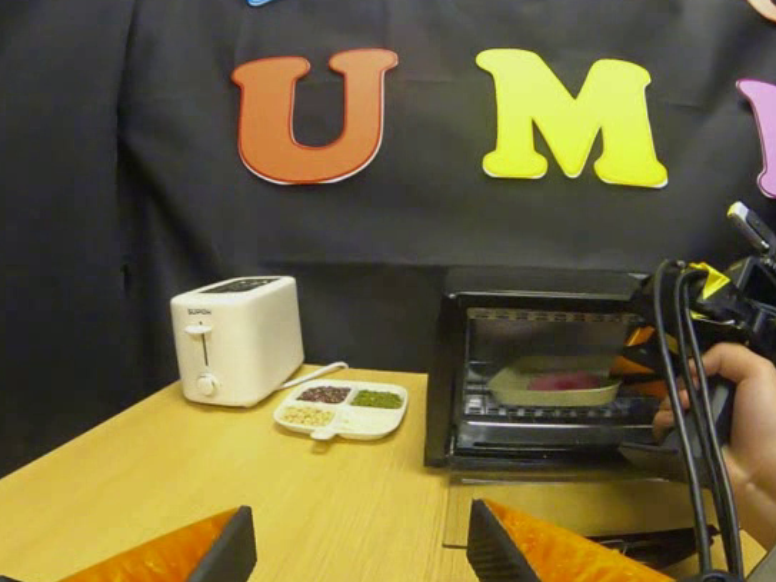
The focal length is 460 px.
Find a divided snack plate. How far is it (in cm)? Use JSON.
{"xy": [330, 408], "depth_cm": 54.5}
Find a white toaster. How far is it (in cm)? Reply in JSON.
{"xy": [235, 319], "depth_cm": 53.5}
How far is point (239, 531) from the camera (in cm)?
12.9
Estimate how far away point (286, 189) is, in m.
0.773
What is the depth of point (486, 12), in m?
0.668
